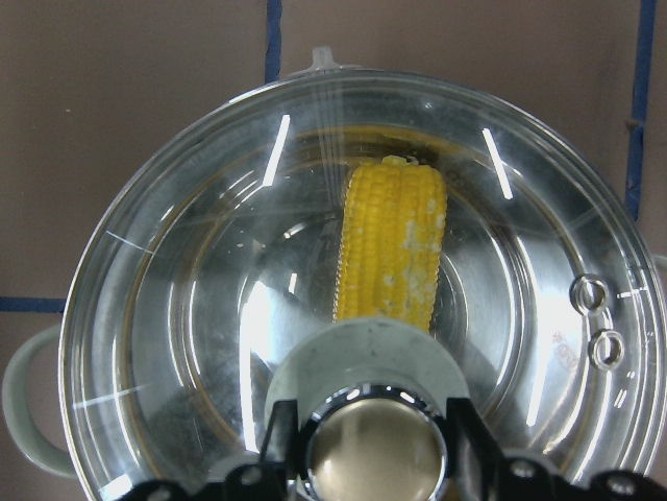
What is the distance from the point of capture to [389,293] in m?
0.230

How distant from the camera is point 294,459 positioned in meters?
0.138

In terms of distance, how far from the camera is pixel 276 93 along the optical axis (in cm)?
18.4

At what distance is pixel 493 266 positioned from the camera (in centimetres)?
27.3

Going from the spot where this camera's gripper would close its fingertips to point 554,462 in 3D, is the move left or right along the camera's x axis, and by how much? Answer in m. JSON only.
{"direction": "right", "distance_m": 0.089}

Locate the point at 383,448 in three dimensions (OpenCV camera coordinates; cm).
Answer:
(1.3, 5.5, 13.5)

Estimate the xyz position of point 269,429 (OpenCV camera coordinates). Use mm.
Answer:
(-19, 50, 136)

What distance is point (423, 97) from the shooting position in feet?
0.613

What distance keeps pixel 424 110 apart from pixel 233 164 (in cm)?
8.0

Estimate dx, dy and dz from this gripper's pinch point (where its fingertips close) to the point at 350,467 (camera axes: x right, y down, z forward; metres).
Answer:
(-0.008, 0.002, -0.025)

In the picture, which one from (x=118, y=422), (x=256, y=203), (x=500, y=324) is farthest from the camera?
(x=500, y=324)

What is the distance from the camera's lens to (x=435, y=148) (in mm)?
210

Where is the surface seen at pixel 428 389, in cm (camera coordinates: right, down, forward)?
(3.0, 4.5, 15.7)

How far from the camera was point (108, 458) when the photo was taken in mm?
199

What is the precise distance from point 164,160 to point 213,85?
14.7cm

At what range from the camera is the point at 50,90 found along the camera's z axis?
313 millimetres

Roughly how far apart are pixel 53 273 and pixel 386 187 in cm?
23.8

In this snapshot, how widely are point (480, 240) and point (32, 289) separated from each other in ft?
0.959

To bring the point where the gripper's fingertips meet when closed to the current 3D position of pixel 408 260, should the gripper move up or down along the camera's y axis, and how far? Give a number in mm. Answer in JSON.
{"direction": "up", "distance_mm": 53}

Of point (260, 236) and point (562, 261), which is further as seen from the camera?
point (260, 236)

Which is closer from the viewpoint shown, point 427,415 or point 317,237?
point 427,415

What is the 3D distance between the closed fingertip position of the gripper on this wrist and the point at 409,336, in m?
0.032

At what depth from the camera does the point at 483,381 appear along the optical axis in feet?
0.931

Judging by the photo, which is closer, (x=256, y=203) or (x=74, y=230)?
(x=256, y=203)

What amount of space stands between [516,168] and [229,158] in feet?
0.384

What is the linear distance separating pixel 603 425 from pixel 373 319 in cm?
12.5

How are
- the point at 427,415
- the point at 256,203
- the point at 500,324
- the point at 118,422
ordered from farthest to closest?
the point at 500,324
the point at 256,203
the point at 118,422
the point at 427,415
